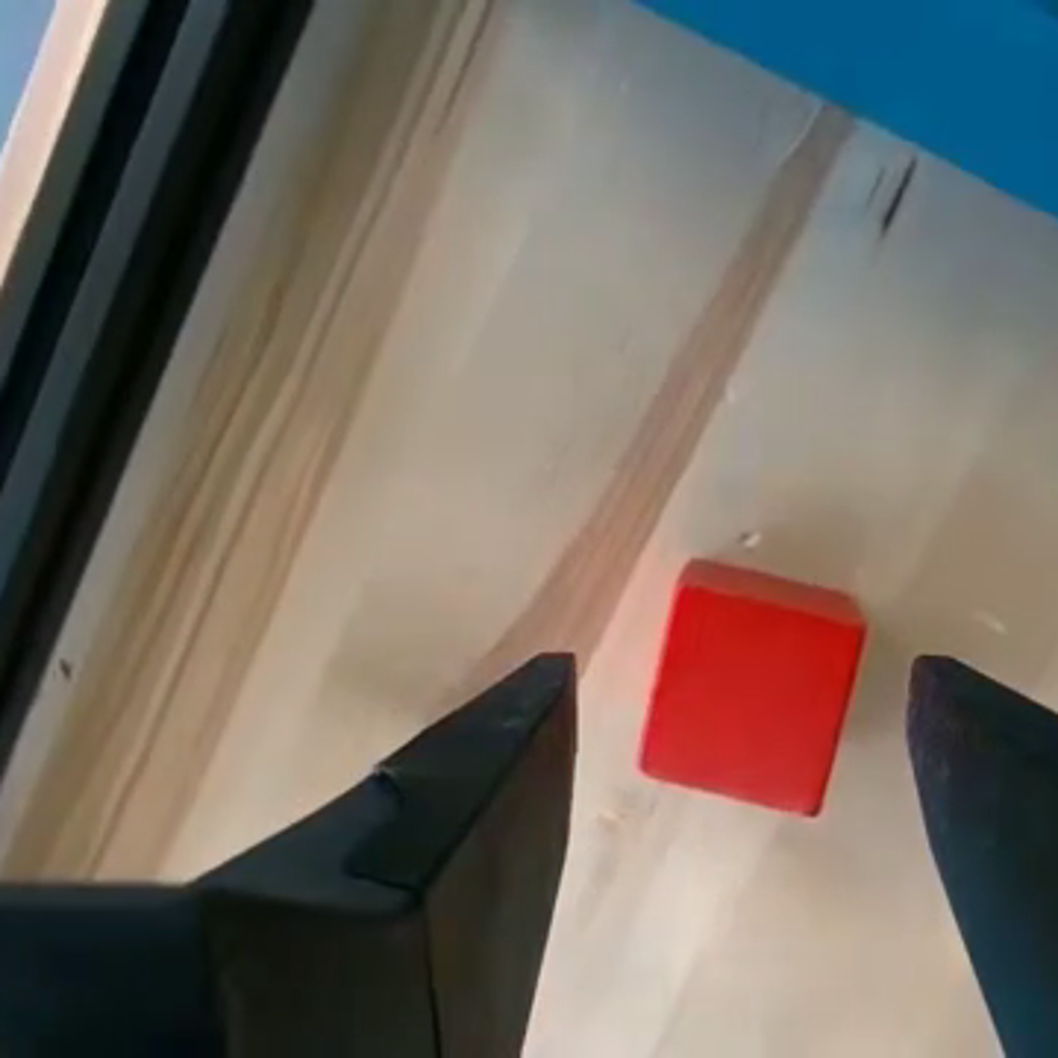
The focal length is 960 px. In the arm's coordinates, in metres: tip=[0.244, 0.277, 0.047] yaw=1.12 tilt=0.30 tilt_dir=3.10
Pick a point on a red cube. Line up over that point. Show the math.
Red cube: pixel (762, 648)
Going straight down, the gripper lands at: (769, 653)
Offset right in the picture ≈ -0.001 m
Offset up in the picture ≈ 0.000 m
Picture right, in the arm's axes = (cos(yaw), sin(yaw)) = (cos(1.12), sin(1.12)) = (0.436, 0.900)
Picture up, in the arm's axes = (-sin(yaw), cos(yaw)) = (-0.900, 0.436)
Move = offset right * picture right + offset up * picture up = -0.001 * (0.436, 0.900) + 0.000 * (-0.900, 0.436) = (0.000, -0.001) m
Goal = tip + move = (0.244, 0.277) + (0.000, -0.001) = (0.244, 0.276) m
Length of the move = sqrt(0.000^2 + (-0.001)^2) = 0.001 m
Lined up before the move (within 0.02 m)? 0.001 < 0.02, so yes
